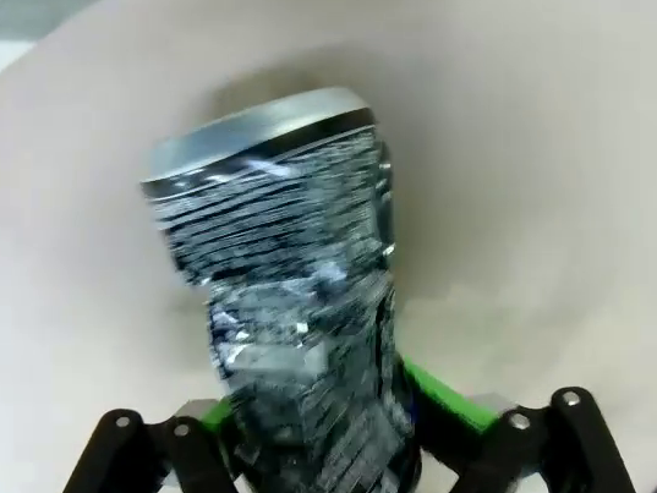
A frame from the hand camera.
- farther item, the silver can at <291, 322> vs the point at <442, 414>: point at <442, 414>
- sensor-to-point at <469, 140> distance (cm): 12.2
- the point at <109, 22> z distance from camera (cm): 11.0
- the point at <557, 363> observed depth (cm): 15.2
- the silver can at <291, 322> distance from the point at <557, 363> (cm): 11.7
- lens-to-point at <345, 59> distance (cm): 11.5
